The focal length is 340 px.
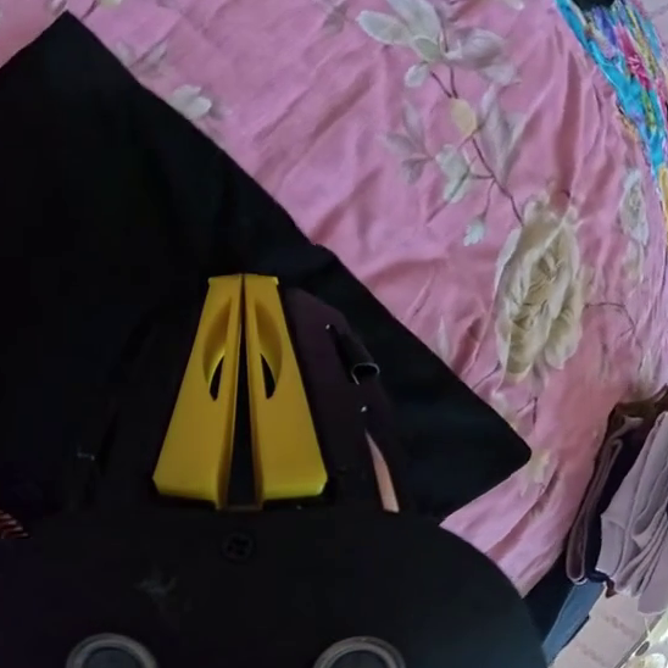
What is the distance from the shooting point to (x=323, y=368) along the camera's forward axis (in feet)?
0.287

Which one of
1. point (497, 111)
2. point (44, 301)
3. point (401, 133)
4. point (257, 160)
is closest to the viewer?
point (44, 301)

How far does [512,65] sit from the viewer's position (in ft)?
0.815

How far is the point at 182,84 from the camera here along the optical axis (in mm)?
146

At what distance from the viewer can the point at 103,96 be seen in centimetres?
12.0

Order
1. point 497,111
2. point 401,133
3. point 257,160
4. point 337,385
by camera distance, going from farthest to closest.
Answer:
point 497,111, point 401,133, point 257,160, point 337,385

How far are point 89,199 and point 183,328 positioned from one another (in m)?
0.109

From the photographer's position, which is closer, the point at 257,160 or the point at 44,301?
the point at 44,301

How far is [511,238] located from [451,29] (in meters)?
0.188

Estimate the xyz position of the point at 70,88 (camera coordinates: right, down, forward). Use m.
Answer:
(-0.131, -0.127, 0.110)

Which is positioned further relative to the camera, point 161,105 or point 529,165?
point 529,165

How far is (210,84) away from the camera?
6.02 inches

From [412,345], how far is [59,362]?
19.8 centimetres

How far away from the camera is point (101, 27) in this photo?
11.3 centimetres

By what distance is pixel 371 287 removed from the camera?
0.223 m

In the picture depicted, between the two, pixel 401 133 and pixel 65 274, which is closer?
pixel 65 274

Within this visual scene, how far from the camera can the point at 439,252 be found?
0.247 m

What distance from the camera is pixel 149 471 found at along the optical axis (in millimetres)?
58

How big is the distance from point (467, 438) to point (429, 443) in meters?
0.031

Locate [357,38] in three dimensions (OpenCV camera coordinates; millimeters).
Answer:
(32, -204, 189)

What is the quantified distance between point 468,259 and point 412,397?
12.0 cm

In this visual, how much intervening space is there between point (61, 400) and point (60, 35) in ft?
0.690

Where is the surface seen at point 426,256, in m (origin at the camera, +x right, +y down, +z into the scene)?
(0.067, -0.053, 0.241)
